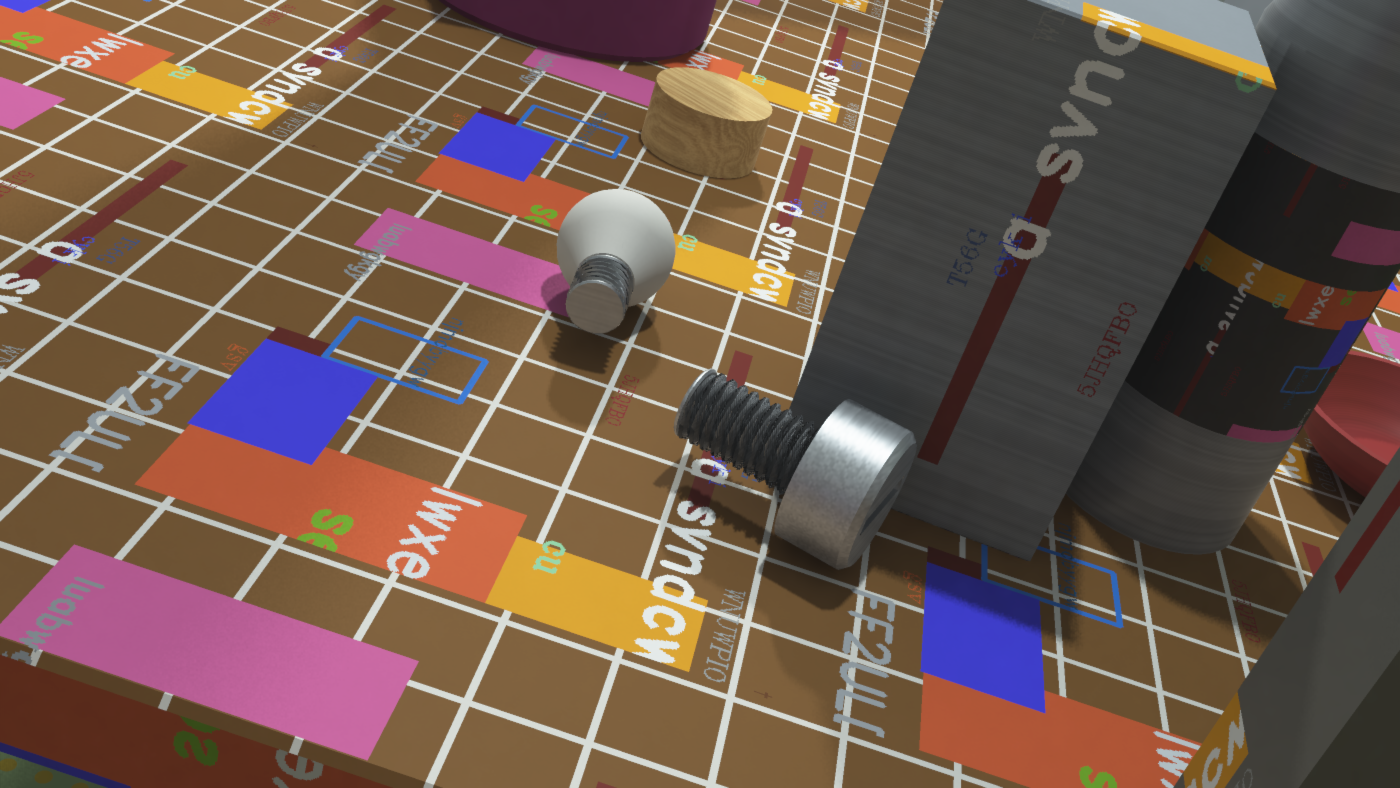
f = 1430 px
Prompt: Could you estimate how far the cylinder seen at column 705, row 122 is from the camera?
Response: Maybe 51.7 centimeters.

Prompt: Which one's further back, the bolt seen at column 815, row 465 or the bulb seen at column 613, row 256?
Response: The bulb, I'd say.

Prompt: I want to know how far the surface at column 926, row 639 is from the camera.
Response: It's about 34.0 centimeters away.

